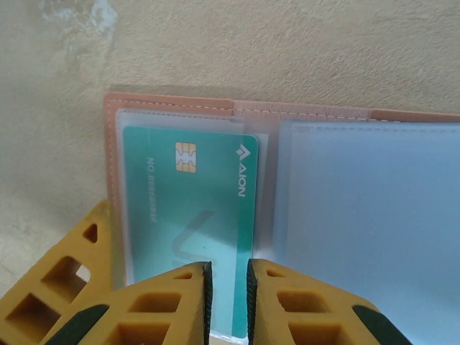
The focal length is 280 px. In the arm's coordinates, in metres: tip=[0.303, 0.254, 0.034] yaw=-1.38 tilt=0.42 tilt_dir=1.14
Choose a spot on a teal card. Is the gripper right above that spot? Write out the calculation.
Teal card: pixel (194, 215)
Where the gripper would land: (242, 253)
Gap right in the image ≈ -0.020 m
Gap up in the image ≈ 0.013 m
Image right, in the arm's axes = (cos(yaw), sin(yaw)) = (cos(-1.38), sin(-1.38)) = (0.190, -0.982)
Image up, in the arm's axes = (-sin(yaw), cos(yaw)) = (0.982, 0.190)
Move = gap right · image right + gap up · image up = -0.020 · (0.190, -0.982) + 0.013 · (0.982, 0.190) = (0.009, 0.022) m
New position = tip + move = (0.303, 0.254) + (0.009, 0.022) = (0.312, 0.276) m
Length of the move = √(0.009² + 0.022²) = 0.024 m
Lined up (within 0.02 m)? 0.024 ≥ 0.02, so no
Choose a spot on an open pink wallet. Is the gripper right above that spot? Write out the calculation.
Open pink wallet: pixel (172, 104)
Where the gripper would land: (242, 253)
Gap right in the image ≈ -0.032 m
Gap up in the image ≈ 0.054 m
Image right, in the arm's axes = (cos(yaw), sin(yaw)) = (cos(-1.38), sin(-1.38)) = (0.190, -0.982)
Image up, in the arm's axes = (-sin(yaw), cos(yaw)) = (0.982, 0.190)
Move = gap right · image right + gap up · image up = -0.032 · (0.190, -0.982) + 0.054 · (0.982, 0.190) = (0.047, 0.042) m
New position = tip + move = (0.303, 0.254) + (0.047, 0.042) = (0.350, 0.296) m
Length of the move = √(0.047² + 0.042²) = 0.063 m
Lined up (within 0.02 m)? 0.063 ≥ 0.02, so no
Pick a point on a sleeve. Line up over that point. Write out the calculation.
Sleeve: pixel (366, 201)
Where the gripper would land: (242, 253)
Gap right in the image ≈ 0.040 m
Gap up in the image ≈ 0.024 m
Image right, in the arm's axes = (cos(yaw), sin(yaw)) = (cos(-1.38), sin(-1.38)) = (0.190, -0.982)
Image up, in the arm's axes = (-sin(yaw), cos(yaw)) = (0.982, 0.190)
Move = gap right · image right + gap up · image up = 0.040 · (0.190, -0.982) + 0.024 · (0.982, 0.190) = (0.031, -0.035) m
New position = tip + move = (0.303, 0.254) + (0.031, -0.035) = (0.334, 0.219) m
Length of the move = √(0.031² + (-0.035)²) = 0.047 m
Lined up before the move (within 0.02 m)? 0.047 ≥ 0.02, so no
